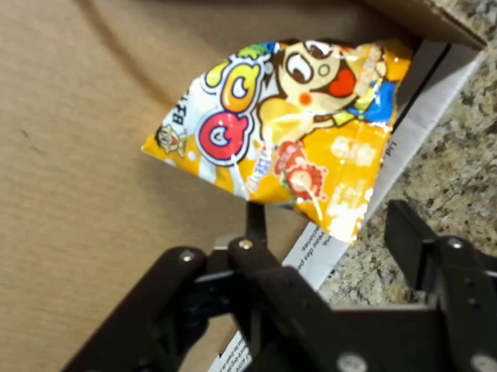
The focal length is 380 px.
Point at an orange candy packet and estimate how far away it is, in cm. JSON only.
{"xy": [289, 123], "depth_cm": 13.9}
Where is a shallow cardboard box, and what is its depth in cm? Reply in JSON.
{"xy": [30, 216], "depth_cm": 18.8}
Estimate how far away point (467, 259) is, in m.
0.11
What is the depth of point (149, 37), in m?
0.16
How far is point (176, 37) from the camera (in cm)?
16.3
